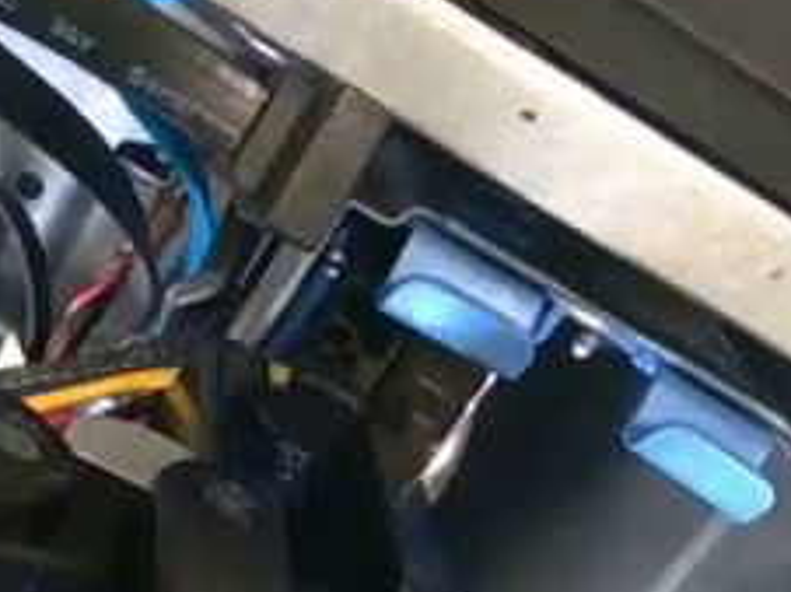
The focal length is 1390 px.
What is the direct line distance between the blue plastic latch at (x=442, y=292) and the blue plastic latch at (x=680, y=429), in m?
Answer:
0.029
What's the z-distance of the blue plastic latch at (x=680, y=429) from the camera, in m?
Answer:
0.142
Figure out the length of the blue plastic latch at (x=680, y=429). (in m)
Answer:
0.017
